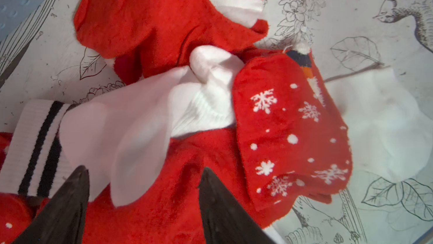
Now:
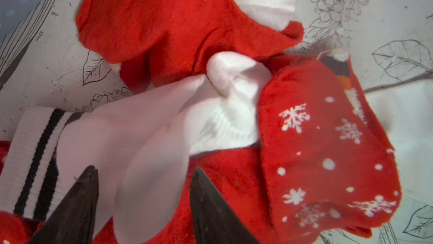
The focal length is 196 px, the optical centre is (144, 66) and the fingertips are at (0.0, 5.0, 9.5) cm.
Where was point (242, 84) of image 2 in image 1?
[219, 72]
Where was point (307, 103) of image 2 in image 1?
[274, 88]
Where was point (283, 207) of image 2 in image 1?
[257, 179]
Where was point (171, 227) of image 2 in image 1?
[160, 196]
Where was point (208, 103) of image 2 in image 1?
[190, 89]
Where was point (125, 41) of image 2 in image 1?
[118, 38]
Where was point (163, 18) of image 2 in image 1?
[151, 17]
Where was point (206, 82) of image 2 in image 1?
[189, 72]
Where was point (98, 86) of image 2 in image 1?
[94, 80]
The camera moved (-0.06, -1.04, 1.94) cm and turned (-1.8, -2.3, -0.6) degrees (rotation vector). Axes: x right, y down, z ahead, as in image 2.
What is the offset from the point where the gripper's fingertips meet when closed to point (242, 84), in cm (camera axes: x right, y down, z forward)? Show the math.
Match in image 1: (219, 72)
Lens distortion: small
Corrected for the turn = (219, 72) rotated by (1.8, 2.3, 0.6) degrees = (228, 67)
Parallax in y = 67 − 84 = -17 px
Pixels from centre = 67 − 66 = 1 px
Depth = (focal length × move down − pixels from centre × move ahead) ÷ parallax = (196 × (-1.04) − 1 × 1.94) ÷ (-17) = (-203.84 − 1.94) ÷ (-17) = -205.78 ÷ (-17) = 12.1 cm
Right of the camera = (x − centre x) × depth ÷ focal length = (242 − 144) × 12.1 ÷ 196 = 6.0 cm
Down from the camera = (y − centre y) × depth ÷ focal length = (84 − 66) × 12.1 ÷ 196 = 1.1 cm
Offset = (right, down, depth) − fingertips = (6.0, 1.1, 12.1) − (0.0, 5.0, 9.5) = (6.0, -3.9, 2.6) cm
Between the fingers? no
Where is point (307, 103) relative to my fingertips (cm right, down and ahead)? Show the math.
Match in image 1: (274, 88)
Lens distortion: small
Corrected for the turn = (274, 88) rotated by (1.8, 2.3, 0.6) degrees = (285, 84)
Parallax in x = 285 − 307 = -22 px
Pixels from centre = 285 − 144 = 141 px
Depth = (focal length × move right − pixels from centre × move ahead) ÷ parallax = (196 × (-0.06) − 141 × 1.94) ÷ (-22) = (-11.76 − 273.54) ÷ (-22) = -285.3 ÷ (-22) = 13.0 cm
Right of the camera ≈ 10.8 cm
Down from the camera ≈ 2.2 cm
Offset = (right, down, depth) − fingertips = (10.8, 2.2, 13.0) − (0.0, 5.0, 9.5) = (10.8, -2.8, 3.5) cm
Between the fingers? no
